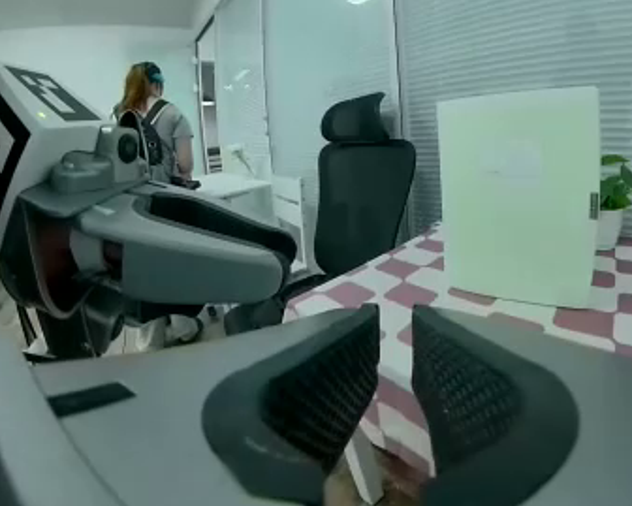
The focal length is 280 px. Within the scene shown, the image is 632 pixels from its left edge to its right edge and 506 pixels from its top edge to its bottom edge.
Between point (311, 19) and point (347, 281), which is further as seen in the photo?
point (311, 19)

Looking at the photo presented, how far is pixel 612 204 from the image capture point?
1.258 ft

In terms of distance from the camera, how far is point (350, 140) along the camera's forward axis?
3.252 feet

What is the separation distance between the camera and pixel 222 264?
0.424 feet

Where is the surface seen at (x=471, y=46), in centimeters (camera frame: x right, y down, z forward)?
(43.7, -59.2, 59.3)

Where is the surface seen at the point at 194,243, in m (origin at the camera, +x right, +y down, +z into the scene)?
(-0.052, -0.002, 0.125)

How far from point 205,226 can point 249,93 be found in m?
2.010

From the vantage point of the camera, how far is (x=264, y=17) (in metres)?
1.440

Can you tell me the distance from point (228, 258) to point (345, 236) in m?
0.975

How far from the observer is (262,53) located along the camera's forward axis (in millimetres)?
1543

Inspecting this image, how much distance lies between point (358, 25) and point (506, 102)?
3.046 feet

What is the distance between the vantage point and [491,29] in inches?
20.53

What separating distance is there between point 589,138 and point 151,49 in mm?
4049

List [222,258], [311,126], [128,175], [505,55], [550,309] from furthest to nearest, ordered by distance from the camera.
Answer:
[311,126] > [505,55] > [550,309] > [128,175] > [222,258]

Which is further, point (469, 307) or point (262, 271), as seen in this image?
point (469, 307)

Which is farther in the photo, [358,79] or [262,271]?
[358,79]

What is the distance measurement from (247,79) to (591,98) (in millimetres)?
2089

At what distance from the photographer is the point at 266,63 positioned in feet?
5.074

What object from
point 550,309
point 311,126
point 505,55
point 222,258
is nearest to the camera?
point 222,258

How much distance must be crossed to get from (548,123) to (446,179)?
0.180 m

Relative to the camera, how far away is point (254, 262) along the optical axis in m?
0.134

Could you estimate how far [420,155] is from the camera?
2.949 ft

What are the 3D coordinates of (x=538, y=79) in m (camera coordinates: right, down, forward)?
(0.569, -0.423, 0.489)
